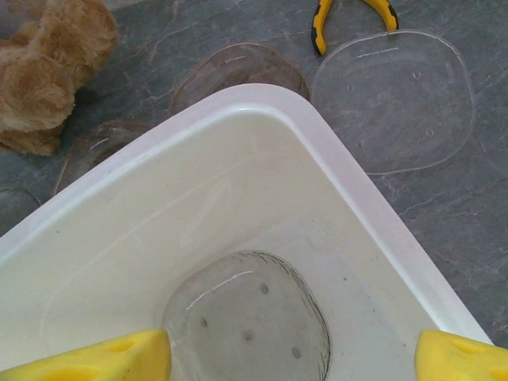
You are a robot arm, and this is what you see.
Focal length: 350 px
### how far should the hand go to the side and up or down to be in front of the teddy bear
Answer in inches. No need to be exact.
9 to the left, 3 up

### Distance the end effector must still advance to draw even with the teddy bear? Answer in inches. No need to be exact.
12

